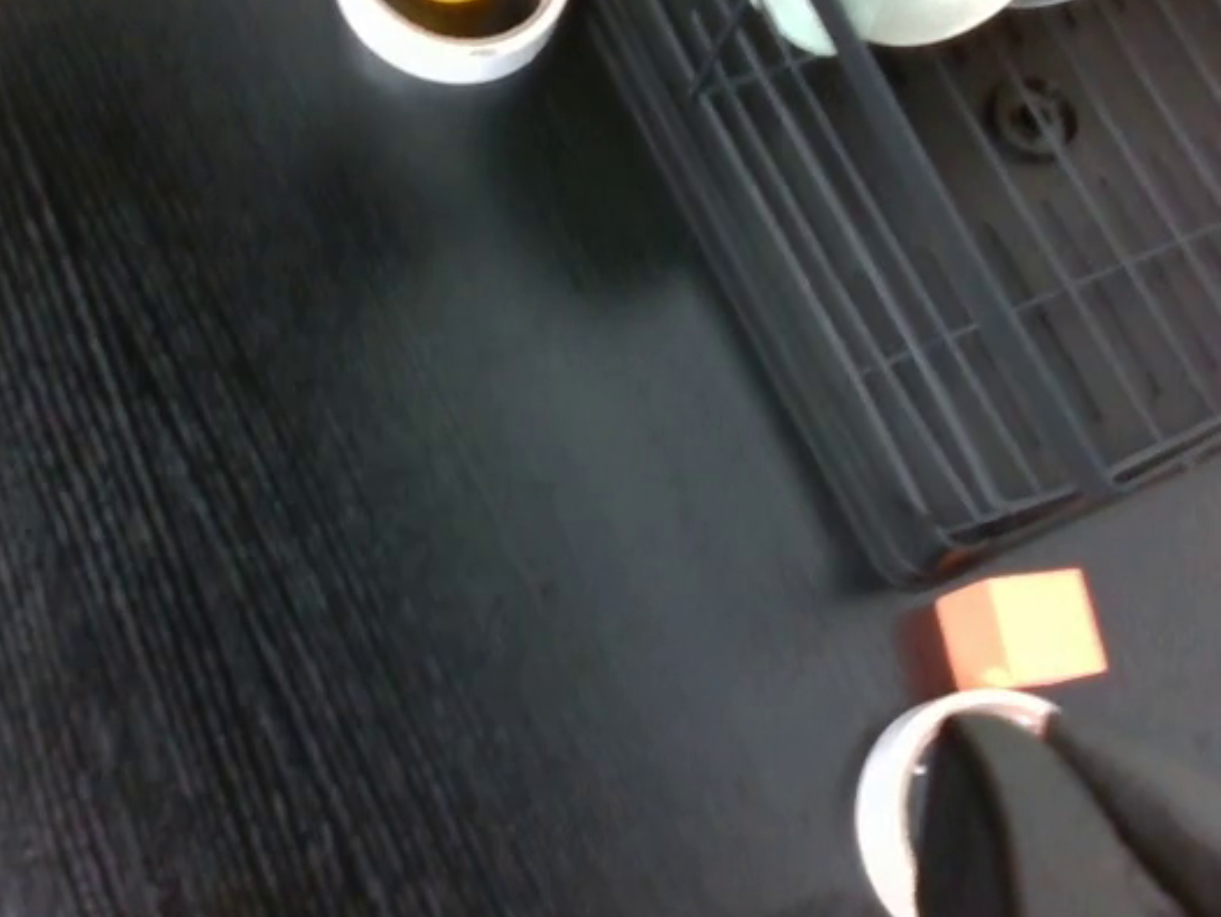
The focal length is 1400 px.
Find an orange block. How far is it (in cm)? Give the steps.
Location: (1017, 630)
Edges: (1008, 577), (1030, 686)
Apparent size = sqrt((1030 - 1008)^2 + (686 - 577)^2) = 111 px
True size: about 3.8 cm
Distance = focal length * true size / apparent size = 1400 * 3.8 / 111 = 47.9 cm
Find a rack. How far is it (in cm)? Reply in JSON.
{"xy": [959, 240], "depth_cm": 42.5}
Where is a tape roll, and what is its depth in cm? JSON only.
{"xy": [423, 54], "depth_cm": 54.6}
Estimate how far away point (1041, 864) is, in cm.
8.8
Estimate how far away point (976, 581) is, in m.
0.534
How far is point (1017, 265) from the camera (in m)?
0.577
